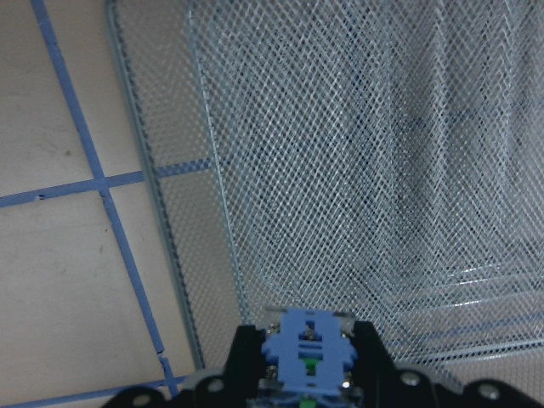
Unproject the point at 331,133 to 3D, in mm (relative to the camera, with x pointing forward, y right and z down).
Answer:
(327, 48, -58)

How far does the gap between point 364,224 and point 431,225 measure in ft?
0.200

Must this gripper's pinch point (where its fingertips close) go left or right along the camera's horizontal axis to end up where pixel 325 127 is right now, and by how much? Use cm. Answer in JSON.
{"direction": "right", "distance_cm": 3.0}

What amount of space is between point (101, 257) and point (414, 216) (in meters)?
0.300

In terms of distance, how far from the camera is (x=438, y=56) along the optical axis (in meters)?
0.309

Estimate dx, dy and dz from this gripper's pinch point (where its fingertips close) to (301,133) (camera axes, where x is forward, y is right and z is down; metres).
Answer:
(0.168, 0.011, -0.117)

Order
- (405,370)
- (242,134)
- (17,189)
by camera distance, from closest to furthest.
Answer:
(405,370)
(242,134)
(17,189)

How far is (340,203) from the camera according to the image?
347mm

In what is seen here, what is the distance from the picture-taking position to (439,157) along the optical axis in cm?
33.6

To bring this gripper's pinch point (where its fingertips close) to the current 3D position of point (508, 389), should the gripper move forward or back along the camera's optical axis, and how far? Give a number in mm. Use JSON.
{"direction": "back", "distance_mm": 57}

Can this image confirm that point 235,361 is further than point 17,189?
No

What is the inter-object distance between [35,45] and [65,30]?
28 mm

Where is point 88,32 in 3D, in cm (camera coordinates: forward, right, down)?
(31.4, -14.7, -13.7)

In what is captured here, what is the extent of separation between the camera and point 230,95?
32.5 centimetres

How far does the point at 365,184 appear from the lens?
34.2cm

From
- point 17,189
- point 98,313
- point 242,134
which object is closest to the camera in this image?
point 242,134

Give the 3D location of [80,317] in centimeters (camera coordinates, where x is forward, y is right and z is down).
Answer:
(41.3, -20.3, 11.9)

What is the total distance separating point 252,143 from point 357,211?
0.361 ft

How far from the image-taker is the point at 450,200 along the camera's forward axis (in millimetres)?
349

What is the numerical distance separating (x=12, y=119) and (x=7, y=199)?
0.076m

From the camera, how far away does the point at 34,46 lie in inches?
12.44

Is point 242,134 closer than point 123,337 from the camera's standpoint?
Yes

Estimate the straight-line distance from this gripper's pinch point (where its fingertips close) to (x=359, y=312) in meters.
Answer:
0.237

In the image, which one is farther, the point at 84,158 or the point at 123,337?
the point at 123,337

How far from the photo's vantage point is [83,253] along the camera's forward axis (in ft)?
1.267

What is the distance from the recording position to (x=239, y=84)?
321mm

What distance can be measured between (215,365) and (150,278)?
0.129m
